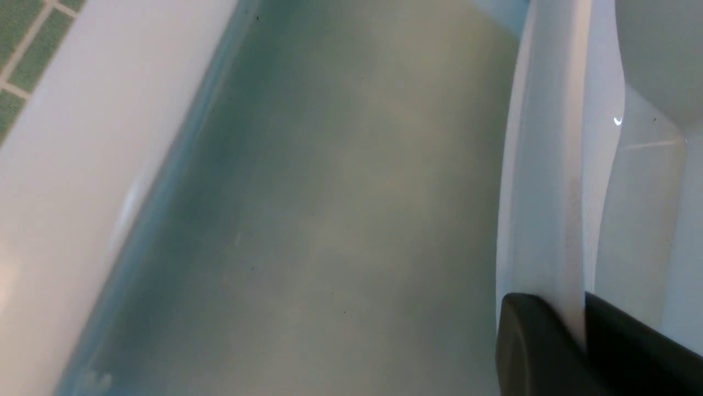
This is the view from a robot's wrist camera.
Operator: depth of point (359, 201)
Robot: About 24.3 cm from the camera.
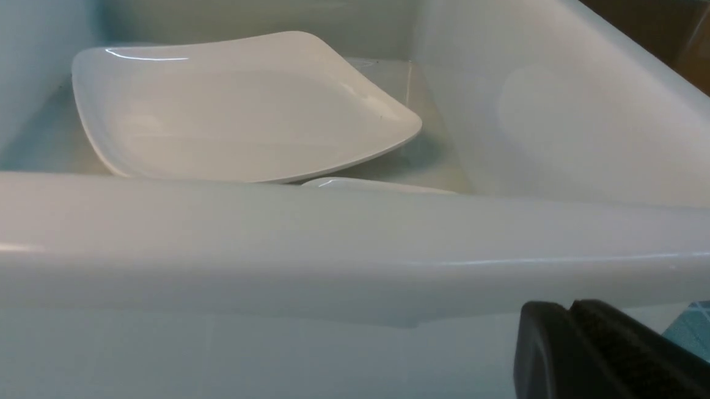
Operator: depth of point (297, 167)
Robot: About 40.1 cm from the camera.
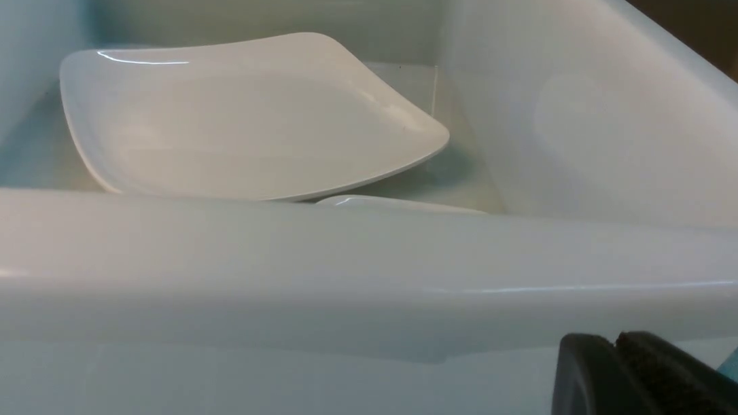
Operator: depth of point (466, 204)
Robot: About 40.3 cm from the camera.
